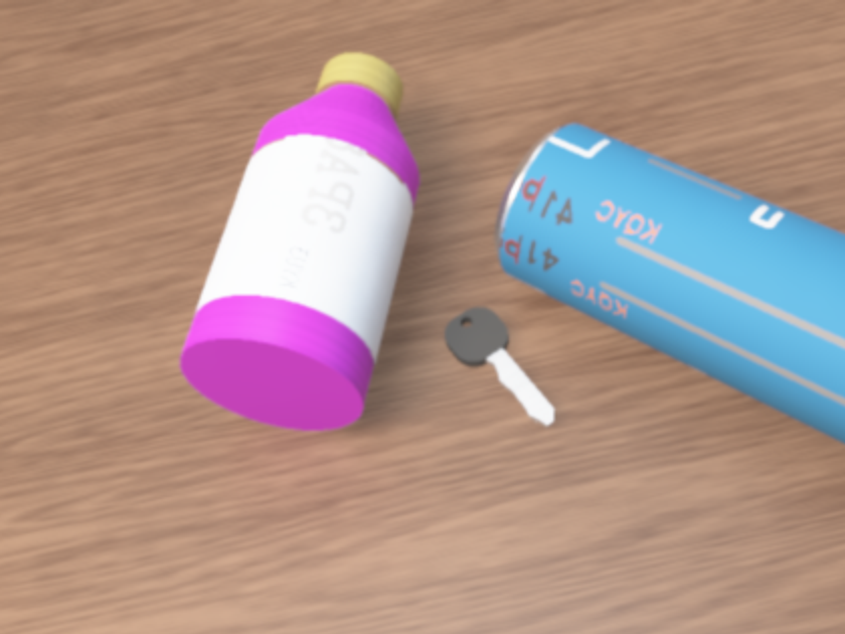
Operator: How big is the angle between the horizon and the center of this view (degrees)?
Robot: 56°
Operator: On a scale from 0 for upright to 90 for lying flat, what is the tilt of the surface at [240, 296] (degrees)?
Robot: 78°
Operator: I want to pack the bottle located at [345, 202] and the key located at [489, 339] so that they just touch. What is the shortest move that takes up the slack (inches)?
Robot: 0.8 in
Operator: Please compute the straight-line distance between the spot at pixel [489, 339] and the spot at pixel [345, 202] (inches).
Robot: 2.6 in
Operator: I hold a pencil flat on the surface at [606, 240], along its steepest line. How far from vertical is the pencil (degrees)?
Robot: 51°
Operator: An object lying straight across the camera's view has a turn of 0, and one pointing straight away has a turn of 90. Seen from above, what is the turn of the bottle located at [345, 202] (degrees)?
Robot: 79°
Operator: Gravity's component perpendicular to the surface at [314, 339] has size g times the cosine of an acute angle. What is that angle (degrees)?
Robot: 39°
